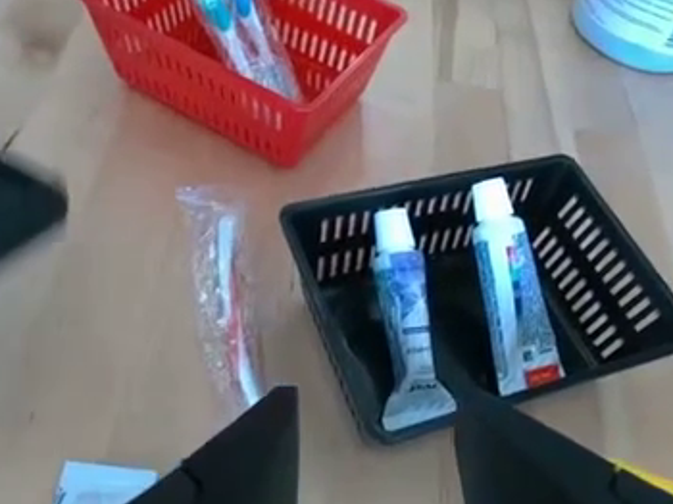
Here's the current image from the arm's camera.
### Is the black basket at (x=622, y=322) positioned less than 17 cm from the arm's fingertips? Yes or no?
no

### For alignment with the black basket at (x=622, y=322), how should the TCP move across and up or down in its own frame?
12.8 cm to the right, then 5.3 cm down

